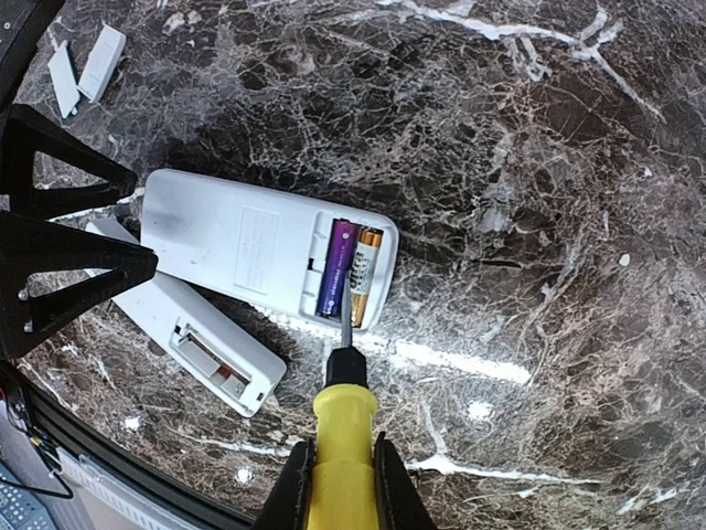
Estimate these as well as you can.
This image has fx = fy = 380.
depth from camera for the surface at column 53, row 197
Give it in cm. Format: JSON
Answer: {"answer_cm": 15.8}
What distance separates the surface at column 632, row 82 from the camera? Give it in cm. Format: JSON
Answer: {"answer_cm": 11.9}
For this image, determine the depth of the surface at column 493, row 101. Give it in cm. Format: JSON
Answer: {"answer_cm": 14.0}
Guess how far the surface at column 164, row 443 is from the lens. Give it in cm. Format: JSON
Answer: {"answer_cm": 24.8}
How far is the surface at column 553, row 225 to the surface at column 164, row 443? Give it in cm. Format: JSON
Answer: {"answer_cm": 29.4}
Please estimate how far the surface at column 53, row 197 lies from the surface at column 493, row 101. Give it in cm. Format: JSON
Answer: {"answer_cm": 22.0}
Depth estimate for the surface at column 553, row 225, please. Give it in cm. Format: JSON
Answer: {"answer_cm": 14.4}
